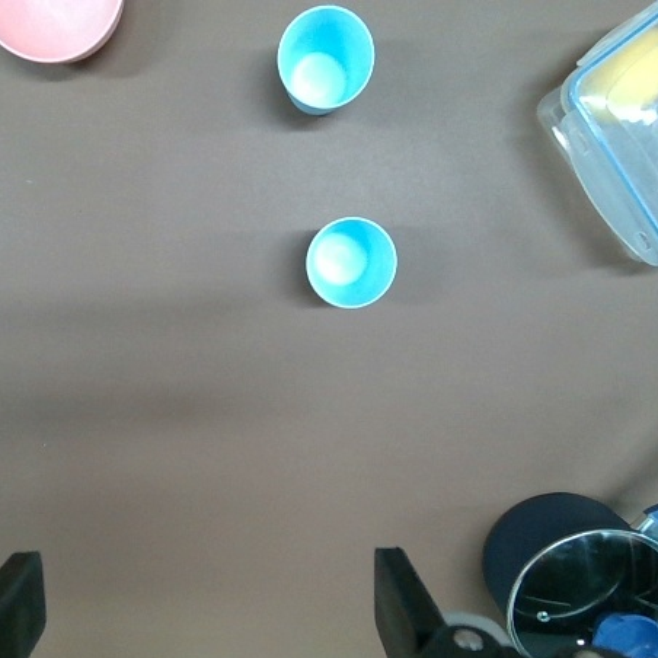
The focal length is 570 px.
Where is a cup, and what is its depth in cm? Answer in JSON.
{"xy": [353, 254], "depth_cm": 54.4}
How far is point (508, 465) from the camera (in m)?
0.592
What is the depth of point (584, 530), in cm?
53.3
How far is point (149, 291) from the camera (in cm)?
57.3
